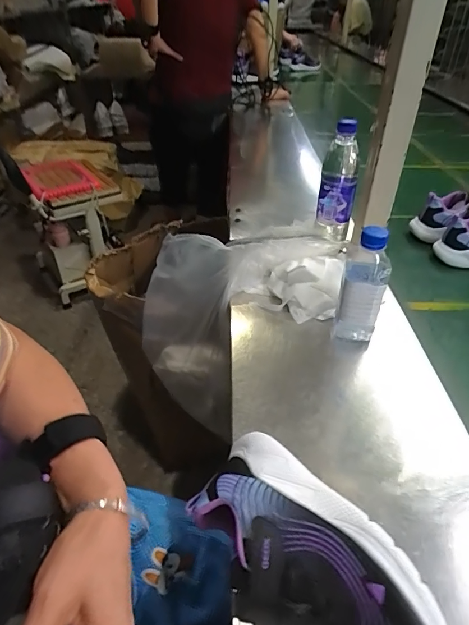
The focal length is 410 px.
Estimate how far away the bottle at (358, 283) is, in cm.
56.4
